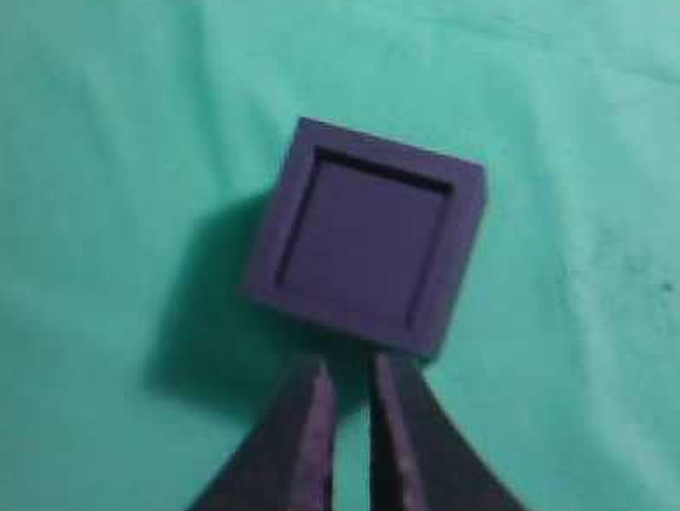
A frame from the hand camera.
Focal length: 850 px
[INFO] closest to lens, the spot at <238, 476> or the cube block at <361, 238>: The spot at <238, 476>
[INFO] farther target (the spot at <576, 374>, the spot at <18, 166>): The spot at <18, 166>
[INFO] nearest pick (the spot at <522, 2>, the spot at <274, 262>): The spot at <274, 262>
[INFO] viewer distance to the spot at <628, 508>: 15.1 in
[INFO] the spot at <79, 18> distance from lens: 18.6 in
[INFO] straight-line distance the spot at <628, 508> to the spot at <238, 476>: 13.4 in
